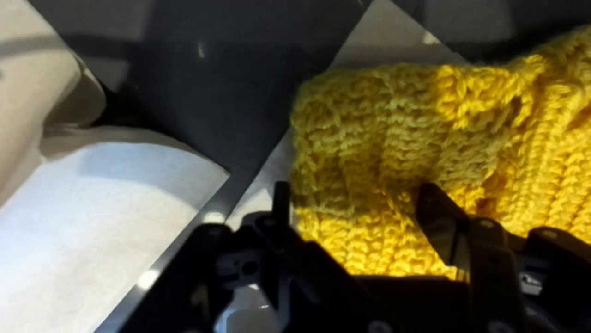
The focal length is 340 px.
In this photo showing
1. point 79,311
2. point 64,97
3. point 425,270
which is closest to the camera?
point 64,97

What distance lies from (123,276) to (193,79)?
0.117 meters

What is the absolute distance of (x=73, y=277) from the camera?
0.176m

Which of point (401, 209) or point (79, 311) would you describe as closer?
point (401, 209)

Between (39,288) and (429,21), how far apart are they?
0.752 feet

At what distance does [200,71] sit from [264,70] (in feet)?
0.089

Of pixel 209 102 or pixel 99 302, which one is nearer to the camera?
pixel 209 102

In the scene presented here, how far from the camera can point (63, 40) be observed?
0.426ft

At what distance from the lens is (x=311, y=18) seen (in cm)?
14.0

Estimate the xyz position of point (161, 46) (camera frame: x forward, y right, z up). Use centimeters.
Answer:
(13.6, -5.4, 4.8)

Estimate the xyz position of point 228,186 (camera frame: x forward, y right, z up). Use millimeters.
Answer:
(170, -34, -10)

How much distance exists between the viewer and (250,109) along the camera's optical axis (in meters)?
0.153

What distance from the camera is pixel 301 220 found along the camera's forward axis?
0.494 ft

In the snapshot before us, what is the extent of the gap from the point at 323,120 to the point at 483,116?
0.068 metres

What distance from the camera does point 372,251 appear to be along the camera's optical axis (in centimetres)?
15.1

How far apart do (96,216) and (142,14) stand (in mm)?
93

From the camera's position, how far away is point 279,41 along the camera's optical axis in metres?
0.142

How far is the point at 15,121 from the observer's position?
0.460ft

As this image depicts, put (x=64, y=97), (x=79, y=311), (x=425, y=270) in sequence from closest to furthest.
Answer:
1. (x=64, y=97)
2. (x=425, y=270)
3. (x=79, y=311)

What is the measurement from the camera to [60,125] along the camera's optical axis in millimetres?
115

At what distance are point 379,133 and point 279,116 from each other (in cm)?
4.6

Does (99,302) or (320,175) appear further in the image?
(99,302)

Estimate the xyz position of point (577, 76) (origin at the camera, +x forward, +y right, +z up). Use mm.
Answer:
(139, 115, 37)
